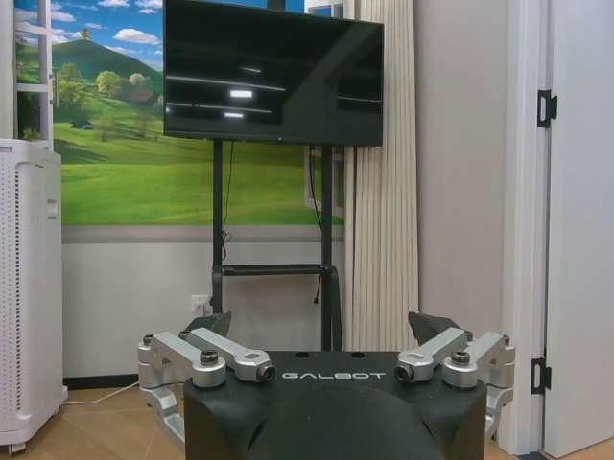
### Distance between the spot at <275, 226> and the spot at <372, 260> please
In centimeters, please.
51

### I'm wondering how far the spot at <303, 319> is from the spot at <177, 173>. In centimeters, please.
96

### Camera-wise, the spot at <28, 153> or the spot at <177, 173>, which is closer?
spot at <28, 153>

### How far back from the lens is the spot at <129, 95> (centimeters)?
173

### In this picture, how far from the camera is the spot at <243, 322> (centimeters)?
189

